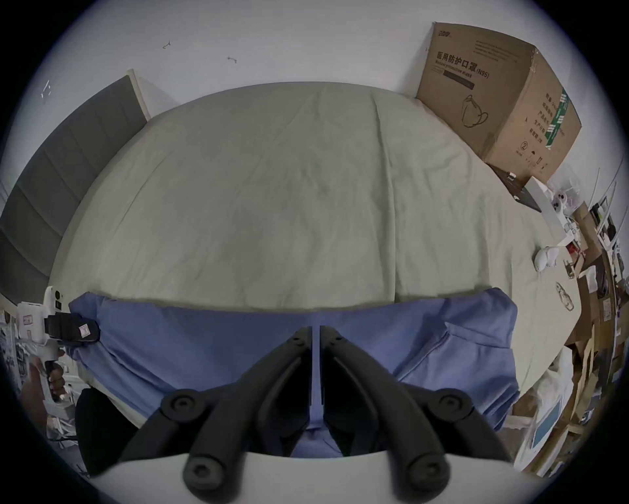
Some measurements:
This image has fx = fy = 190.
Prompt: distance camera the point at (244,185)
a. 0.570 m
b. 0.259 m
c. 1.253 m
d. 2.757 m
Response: b.

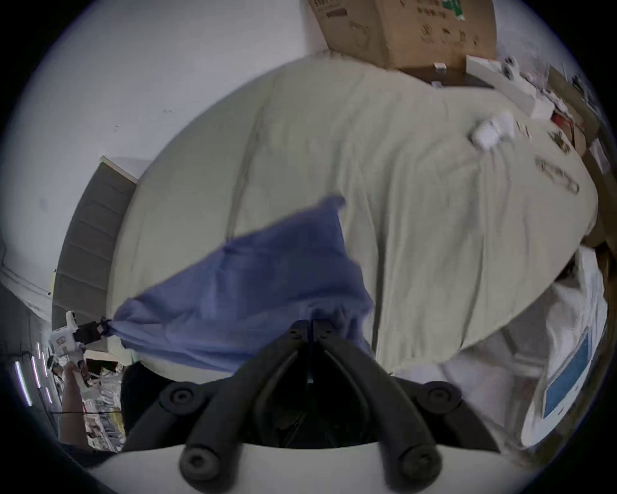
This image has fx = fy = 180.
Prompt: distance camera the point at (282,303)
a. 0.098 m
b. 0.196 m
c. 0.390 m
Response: b.

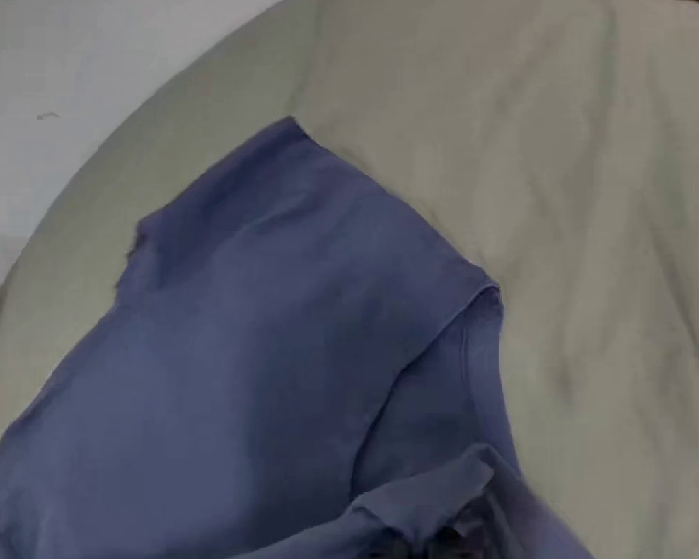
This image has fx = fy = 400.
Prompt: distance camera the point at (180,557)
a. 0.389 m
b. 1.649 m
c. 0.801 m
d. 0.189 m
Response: d.

